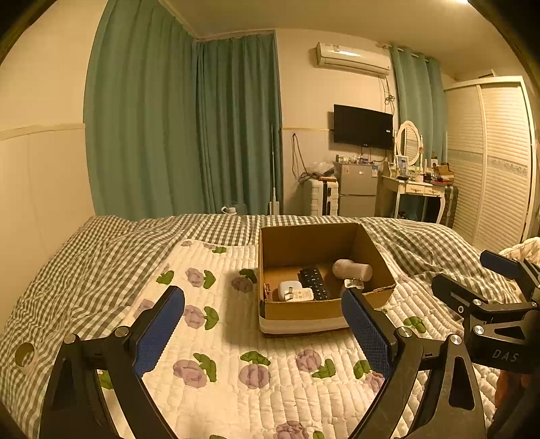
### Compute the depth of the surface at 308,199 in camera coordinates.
1.99 m

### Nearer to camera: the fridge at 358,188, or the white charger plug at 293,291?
the white charger plug

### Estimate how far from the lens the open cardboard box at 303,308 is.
0.27 m

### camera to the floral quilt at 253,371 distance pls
0.25 m

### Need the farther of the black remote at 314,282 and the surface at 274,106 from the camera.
the surface at 274,106

